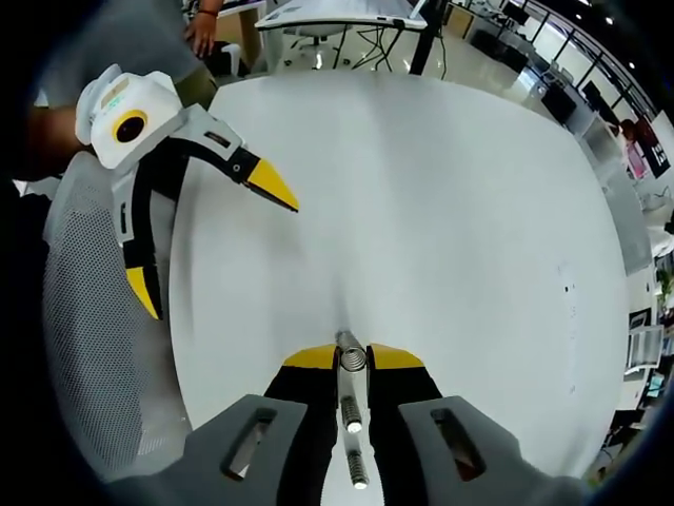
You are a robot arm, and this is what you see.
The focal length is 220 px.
(1) In this picture, how far from the camera is the point at (232,75)? (in centimetres) A rough figure will do.
Solution: Approximately 84 centimeters.
(2) In this picture, how far from the camera is the point at (444,96)? (in centimetres) A rough figure will do.
Solution: Approximately 34 centimeters.
(3) In this picture, how far from the camera is the point at (456,231)? (in centimetres) A rough figure will do.
Solution: Approximately 25 centimeters.
(4) In this picture, how far from the camera is the point at (309,252)? (in centimetres) A rough figure will do.
Solution: Approximately 23 centimeters.
(5) In this picture, how far from the camera is the point at (486,319)? (in centimetres) A rough figure will do.
Solution: Approximately 21 centimeters.
(6) In this picture, how far from the camera is the point at (337,111)? (in centimetres) A rough figure will do.
Solution: Approximately 30 centimeters.
(7) What's the depth to the point at (284,278)? (in centimetres) A rough figure will do.
Solution: Approximately 21 centimeters.
